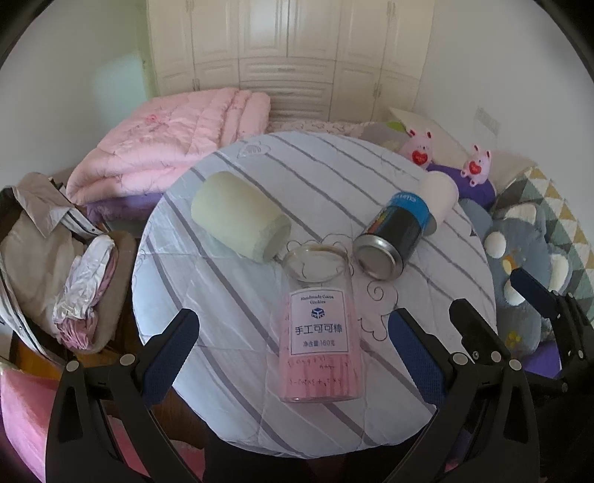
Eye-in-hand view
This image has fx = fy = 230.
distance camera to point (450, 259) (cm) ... 27
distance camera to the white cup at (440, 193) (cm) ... 28
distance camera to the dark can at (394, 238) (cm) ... 22
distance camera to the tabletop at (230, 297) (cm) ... 23
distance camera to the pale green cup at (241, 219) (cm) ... 23
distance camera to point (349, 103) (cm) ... 167
